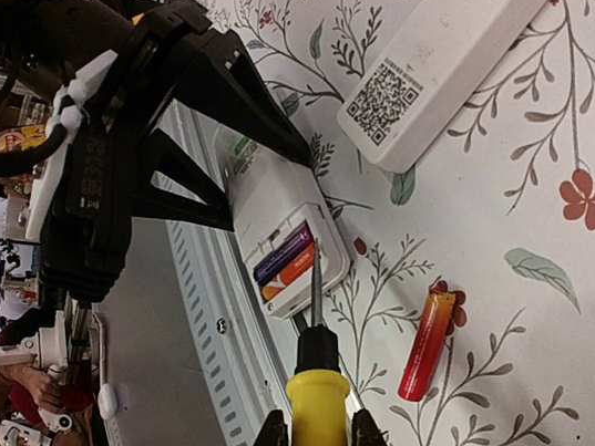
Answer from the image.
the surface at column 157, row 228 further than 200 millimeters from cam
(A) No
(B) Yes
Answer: (B) Yes
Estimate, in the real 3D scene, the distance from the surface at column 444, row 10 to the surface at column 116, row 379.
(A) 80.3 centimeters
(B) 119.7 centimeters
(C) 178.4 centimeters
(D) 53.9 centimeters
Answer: (D) 53.9 centimeters
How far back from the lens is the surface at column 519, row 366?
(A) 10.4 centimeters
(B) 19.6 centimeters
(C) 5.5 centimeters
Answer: (A) 10.4 centimeters
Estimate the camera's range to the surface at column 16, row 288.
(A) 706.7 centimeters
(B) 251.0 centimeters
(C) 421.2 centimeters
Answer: (B) 251.0 centimeters
